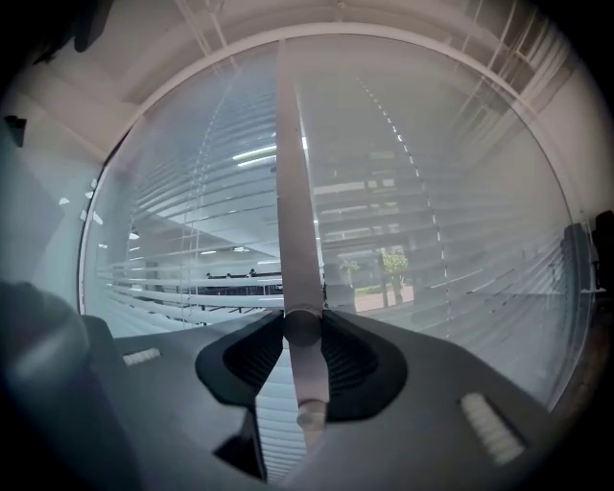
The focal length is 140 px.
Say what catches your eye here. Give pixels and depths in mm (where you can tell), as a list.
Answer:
- slats (432, 240)
- post (293, 192): 129 mm
- small round knob (302, 327): 106 mm

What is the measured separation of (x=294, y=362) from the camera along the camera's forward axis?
0.349 feet

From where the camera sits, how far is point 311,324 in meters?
0.105

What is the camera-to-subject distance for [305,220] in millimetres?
124

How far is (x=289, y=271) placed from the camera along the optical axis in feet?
0.388

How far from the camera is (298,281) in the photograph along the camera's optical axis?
117 mm

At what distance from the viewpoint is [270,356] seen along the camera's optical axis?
3.31 inches

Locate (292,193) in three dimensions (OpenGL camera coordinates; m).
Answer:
(-0.011, 0.042, -0.129)

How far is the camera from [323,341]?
10.1cm

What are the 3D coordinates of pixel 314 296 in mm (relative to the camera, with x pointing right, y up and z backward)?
(9, -47, -114)

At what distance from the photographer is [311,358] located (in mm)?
105

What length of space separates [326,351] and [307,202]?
12.5 cm
